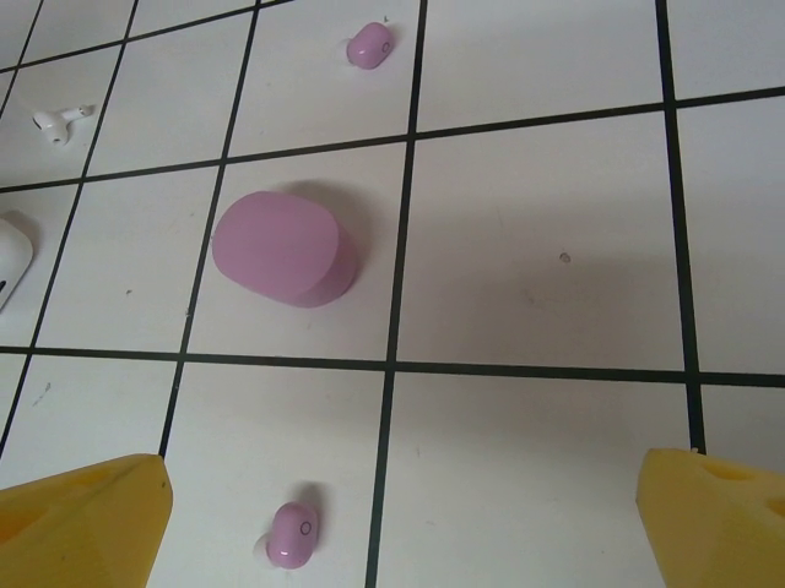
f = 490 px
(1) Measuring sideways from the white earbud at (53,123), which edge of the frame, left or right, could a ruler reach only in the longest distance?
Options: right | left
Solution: right
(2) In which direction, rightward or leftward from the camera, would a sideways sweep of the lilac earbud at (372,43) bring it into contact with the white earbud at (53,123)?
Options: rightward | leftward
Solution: leftward
